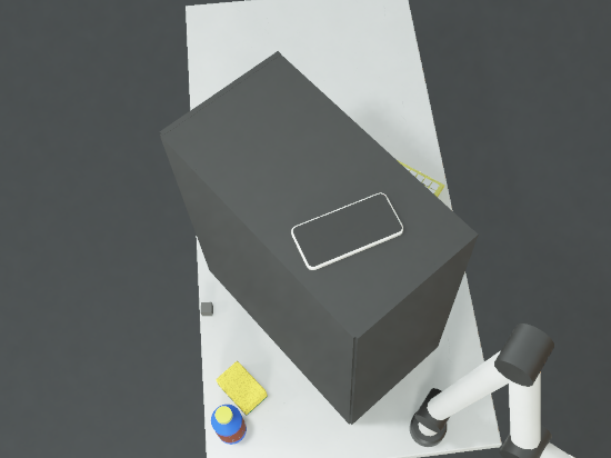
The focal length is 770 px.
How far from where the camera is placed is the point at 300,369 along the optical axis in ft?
5.063

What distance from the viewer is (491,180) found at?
2.769 metres

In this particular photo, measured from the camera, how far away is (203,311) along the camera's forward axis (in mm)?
1598

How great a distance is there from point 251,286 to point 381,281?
37.3 centimetres

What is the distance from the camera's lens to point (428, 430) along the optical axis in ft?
4.642

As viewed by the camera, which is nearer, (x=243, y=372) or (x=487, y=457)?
(x=243, y=372)

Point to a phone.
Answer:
(347,231)

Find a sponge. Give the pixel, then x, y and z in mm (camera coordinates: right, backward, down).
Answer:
[241, 388], at (-124, -1505, 310)

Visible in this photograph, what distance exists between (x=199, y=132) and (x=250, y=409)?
583 millimetres

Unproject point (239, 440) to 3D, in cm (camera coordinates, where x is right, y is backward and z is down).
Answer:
(-12.7, -148.8, 40.7)

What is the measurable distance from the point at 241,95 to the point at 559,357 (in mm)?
1650

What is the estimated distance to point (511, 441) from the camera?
1073mm

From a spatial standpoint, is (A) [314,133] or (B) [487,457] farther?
(B) [487,457]

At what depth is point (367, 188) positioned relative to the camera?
3.792ft

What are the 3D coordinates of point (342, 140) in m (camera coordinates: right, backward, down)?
(0.058, -1.196, -0.136)

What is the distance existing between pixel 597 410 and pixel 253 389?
1.363 metres

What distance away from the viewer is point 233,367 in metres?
1.526

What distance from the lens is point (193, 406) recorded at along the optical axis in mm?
2436

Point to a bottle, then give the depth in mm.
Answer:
(228, 424), 1406 mm

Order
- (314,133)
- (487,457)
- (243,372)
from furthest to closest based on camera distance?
(487,457)
(243,372)
(314,133)
